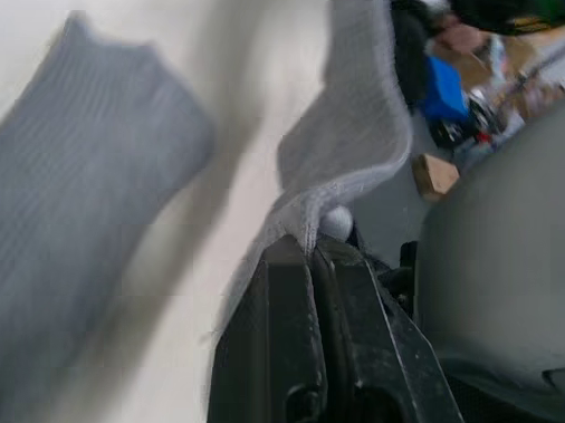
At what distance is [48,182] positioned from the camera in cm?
18.3

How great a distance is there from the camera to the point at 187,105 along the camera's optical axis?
0.260m

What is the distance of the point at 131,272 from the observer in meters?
0.197

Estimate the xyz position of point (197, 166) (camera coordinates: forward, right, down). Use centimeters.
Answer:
(24.6, -4.8, -2.5)

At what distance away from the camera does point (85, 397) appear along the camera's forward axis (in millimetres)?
166

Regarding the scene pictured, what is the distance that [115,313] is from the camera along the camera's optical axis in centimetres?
18.6

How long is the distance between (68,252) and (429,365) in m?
0.161

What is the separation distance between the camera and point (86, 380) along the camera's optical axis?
16.9cm

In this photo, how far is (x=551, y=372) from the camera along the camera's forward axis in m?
0.241

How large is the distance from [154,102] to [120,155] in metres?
0.046

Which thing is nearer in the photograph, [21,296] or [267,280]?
[267,280]

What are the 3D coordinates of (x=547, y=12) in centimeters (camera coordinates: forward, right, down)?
(32.2, 19.3, -14.5)

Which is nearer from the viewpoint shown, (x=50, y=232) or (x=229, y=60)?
(x=50, y=232)

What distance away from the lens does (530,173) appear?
9.75 inches

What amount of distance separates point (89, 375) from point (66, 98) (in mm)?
126

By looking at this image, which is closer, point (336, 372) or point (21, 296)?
point (336, 372)

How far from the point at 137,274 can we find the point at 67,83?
0.326ft

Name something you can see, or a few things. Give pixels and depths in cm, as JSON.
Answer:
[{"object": "flat sock", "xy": [31, 241], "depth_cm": 17.0}, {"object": "held sock", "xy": [353, 123], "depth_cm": 13.0}]
